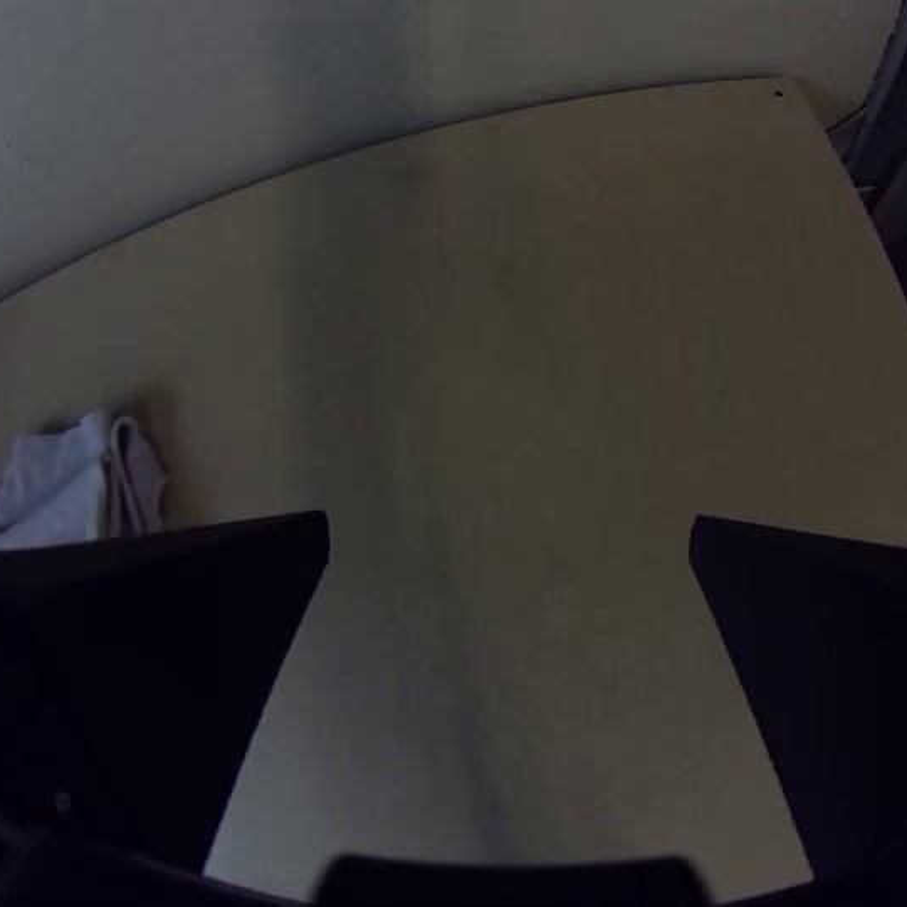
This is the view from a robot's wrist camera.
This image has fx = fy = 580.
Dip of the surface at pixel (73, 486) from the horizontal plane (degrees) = 5
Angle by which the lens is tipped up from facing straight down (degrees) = 18
